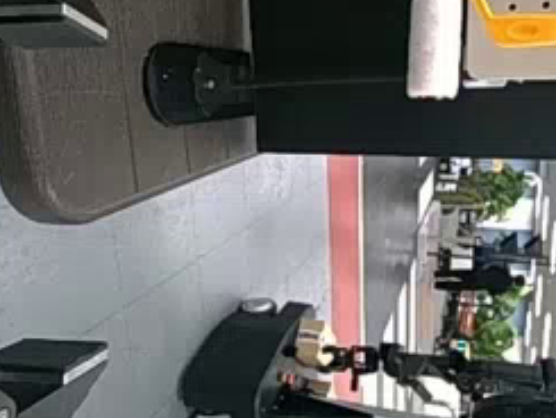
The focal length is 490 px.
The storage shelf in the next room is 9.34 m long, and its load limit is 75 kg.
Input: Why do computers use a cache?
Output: A cache keeps frequently used data close at hand so the computer can get to it faster.
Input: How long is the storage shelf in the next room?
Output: The storage shelf in the next room is 9.34 m long.
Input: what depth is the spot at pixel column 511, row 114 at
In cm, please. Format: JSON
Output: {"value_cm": 49.7}
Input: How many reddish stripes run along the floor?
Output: One
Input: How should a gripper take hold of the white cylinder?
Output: Gently, around its sides
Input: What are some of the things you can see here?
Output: Dark tabletop, white cylinder, tiled floor, plants, a person
